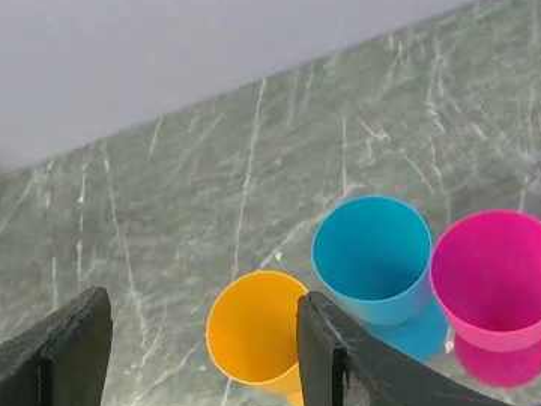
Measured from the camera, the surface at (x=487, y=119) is 24.6 inches away.
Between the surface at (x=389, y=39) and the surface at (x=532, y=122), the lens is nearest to the surface at (x=532, y=122).
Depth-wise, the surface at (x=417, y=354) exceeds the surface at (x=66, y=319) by 16.2 inches.
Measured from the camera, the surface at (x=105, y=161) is 31.3 inches away.
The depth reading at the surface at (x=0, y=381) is 3.2 inches.
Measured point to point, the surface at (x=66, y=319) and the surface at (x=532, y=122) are 23.0 inches apart.
